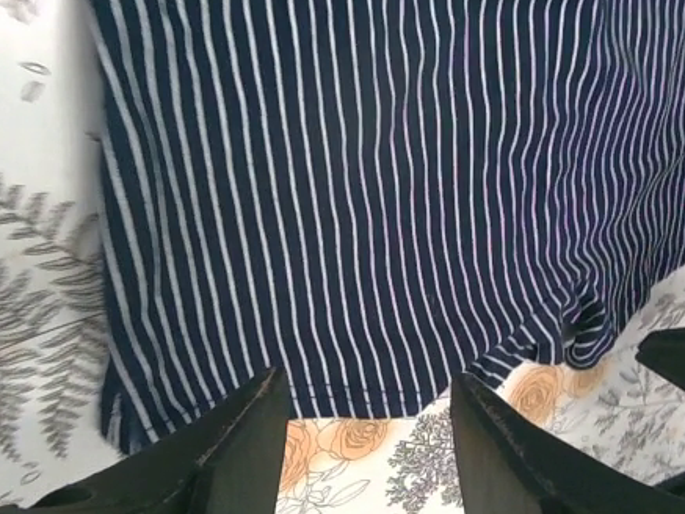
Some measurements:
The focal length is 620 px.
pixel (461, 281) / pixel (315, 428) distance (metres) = 0.080
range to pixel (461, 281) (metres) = 0.234
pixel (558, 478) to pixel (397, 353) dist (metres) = 0.150
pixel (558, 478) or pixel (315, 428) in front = pixel (558, 478)
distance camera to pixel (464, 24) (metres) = 0.206
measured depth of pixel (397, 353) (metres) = 0.228
